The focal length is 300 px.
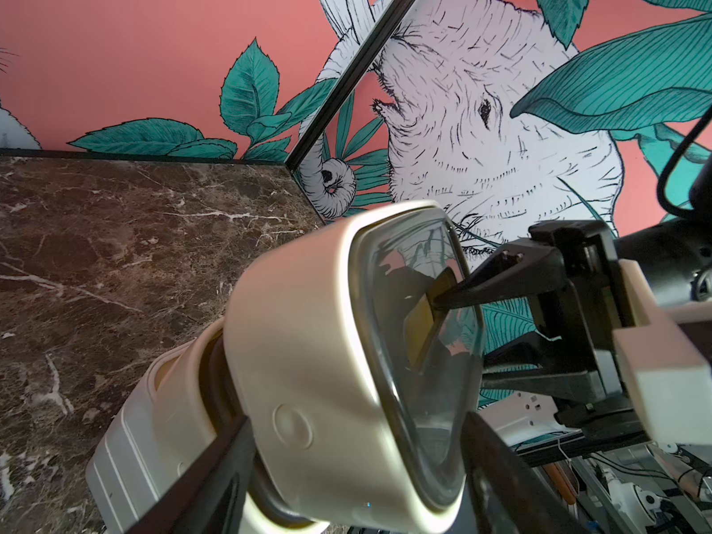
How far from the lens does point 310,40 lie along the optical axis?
64.1 centimetres

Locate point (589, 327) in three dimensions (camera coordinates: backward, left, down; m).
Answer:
(-0.163, -0.126, 0.030)

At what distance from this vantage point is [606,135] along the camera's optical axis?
0.570 metres

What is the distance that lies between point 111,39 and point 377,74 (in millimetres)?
561

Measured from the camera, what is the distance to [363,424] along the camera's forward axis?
8.8 cm

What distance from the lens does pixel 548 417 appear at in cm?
38.4

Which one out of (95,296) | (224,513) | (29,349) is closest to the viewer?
(224,513)

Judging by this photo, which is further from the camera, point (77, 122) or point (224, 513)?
point (77, 122)

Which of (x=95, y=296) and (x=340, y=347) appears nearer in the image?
(x=340, y=347)

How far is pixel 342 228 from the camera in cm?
9.1

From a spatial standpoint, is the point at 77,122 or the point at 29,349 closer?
the point at 29,349

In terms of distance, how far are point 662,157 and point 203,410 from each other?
0.782m

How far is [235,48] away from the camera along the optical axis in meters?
0.551

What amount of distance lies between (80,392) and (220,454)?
39.7 cm

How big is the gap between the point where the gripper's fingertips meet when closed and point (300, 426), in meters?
0.018

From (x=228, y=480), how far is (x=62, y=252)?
0.492 metres

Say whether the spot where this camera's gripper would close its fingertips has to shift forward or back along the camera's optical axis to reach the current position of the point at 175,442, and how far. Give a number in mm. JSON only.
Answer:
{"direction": "forward", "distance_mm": 55}

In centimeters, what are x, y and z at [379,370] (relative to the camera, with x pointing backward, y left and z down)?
(-8.5, -0.6, 2.7)

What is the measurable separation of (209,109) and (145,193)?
0.218 m

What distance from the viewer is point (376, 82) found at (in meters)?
0.776

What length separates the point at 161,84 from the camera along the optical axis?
519 mm

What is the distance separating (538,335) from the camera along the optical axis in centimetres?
20.4

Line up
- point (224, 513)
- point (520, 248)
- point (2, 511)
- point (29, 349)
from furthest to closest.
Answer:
point (29, 349) > point (2, 511) > point (520, 248) > point (224, 513)

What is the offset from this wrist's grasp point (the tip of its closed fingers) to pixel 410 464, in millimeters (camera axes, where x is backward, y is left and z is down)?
(7, -16, 7)

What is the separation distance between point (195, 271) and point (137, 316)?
0.116 meters

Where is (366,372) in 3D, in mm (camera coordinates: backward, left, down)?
(-84, -3, 27)

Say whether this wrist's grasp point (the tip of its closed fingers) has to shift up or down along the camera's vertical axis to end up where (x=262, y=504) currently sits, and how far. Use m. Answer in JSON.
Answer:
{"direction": "down", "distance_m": 0.052}
